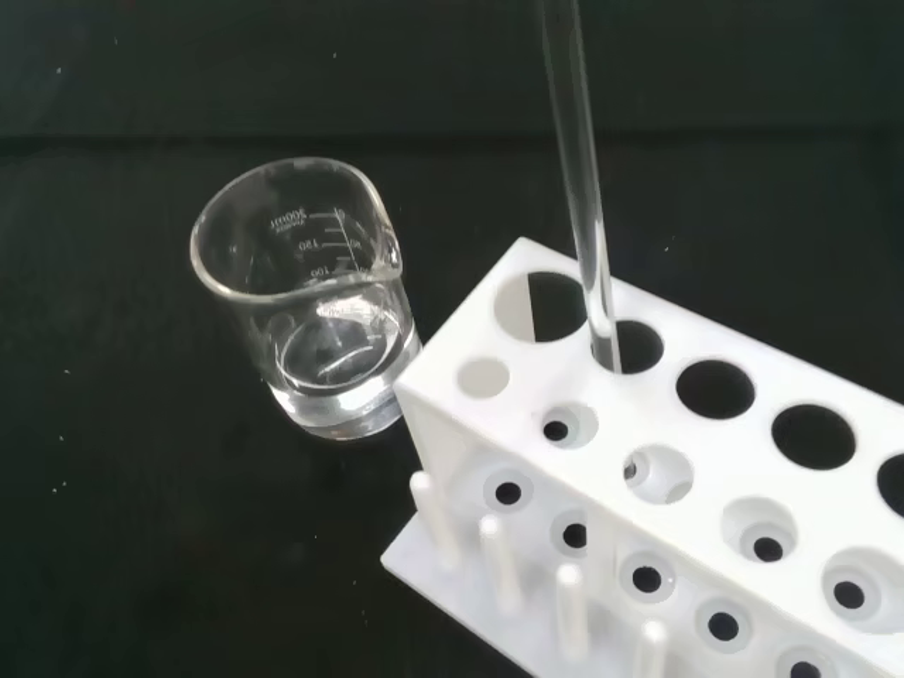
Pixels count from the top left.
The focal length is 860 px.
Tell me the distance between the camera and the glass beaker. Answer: 348 mm.
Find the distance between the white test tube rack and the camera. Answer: 226 mm.
